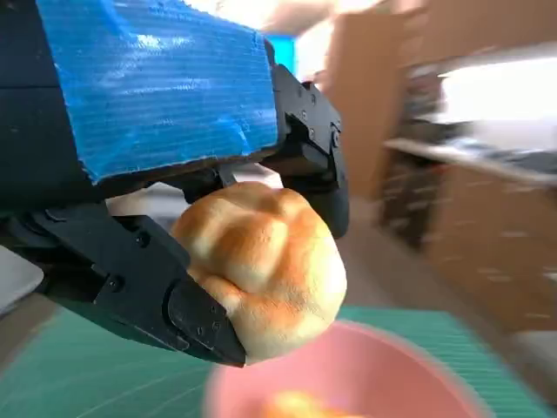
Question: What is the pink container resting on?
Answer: A green mat or work surface.

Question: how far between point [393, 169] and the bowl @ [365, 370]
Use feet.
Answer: 9.8

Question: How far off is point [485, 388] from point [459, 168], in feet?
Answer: 6.7

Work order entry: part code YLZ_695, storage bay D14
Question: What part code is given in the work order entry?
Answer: YLZ_695

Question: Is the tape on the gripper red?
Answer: No, the tape on the gripper is blue.

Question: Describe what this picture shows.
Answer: A black robotic gripper with blue tape on it holds a golden-brown bread roll above a pink bowl on a green surface, with a blurry room behind.

